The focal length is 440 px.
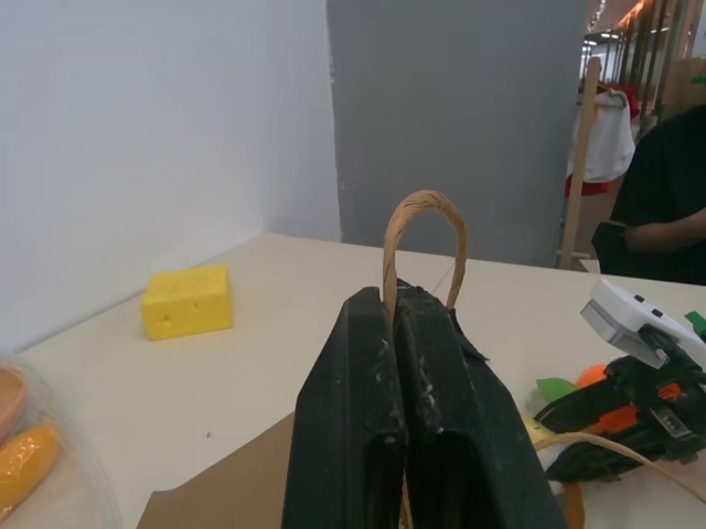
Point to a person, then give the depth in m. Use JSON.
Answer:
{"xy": [662, 198], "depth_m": 0.931}

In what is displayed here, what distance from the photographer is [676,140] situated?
0.926m

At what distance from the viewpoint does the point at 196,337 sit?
533mm

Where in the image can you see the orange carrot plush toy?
[596,374]

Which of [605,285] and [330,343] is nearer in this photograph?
[330,343]

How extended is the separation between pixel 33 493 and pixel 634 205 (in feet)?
3.614

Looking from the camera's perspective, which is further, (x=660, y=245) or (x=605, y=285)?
(x=660, y=245)

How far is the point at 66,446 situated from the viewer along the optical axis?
36.8cm

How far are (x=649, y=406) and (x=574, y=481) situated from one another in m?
0.071

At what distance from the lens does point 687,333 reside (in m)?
0.234

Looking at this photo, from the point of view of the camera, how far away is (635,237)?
94.0 cm

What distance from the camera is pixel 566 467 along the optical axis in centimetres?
27.7

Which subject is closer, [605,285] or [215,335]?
[605,285]

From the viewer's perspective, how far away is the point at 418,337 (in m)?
0.070

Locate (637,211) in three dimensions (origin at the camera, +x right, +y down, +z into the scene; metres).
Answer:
(0.616, -0.117, 0.945)

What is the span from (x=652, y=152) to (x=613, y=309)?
0.899 m

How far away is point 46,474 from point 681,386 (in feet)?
1.473

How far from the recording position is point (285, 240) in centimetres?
85.1

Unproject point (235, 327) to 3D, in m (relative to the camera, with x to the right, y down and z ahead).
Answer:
(-0.151, 0.080, 0.547)
